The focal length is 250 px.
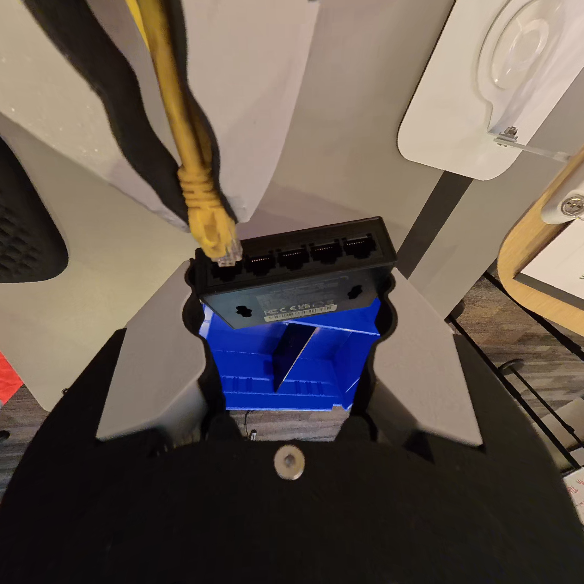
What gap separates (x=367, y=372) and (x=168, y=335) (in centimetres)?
6.4

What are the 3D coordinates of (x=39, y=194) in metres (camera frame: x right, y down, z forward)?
(-0.263, -0.102, 0.257)

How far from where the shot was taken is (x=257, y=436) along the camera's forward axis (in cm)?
257.6

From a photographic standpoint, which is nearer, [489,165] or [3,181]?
[3,181]

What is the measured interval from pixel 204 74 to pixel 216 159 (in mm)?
18

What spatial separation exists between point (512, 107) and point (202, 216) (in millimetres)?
370

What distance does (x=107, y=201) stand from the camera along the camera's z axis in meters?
0.273

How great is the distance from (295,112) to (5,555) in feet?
1.010

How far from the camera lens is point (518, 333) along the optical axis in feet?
6.863

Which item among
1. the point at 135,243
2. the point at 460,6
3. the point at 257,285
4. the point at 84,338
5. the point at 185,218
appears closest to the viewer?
the point at 185,218

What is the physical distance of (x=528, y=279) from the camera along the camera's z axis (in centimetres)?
19.6

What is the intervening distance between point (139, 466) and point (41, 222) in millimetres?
336

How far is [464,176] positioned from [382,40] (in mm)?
187

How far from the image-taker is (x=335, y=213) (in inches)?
12.91

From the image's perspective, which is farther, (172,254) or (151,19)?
(172,254)

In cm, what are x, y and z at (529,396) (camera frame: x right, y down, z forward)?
(283.4, 124.1, 312.7)

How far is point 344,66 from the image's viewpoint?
23.2cm

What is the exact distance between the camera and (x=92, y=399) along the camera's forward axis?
64 mm

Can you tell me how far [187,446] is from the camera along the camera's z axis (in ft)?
0.171

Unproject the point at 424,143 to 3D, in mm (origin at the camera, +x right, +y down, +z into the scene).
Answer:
(149, -168, 286)

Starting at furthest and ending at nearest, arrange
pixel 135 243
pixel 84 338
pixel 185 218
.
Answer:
1. pixel 84 338
2. pixel 135 243
3. pixel 185 218

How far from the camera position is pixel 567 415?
11.898 feet
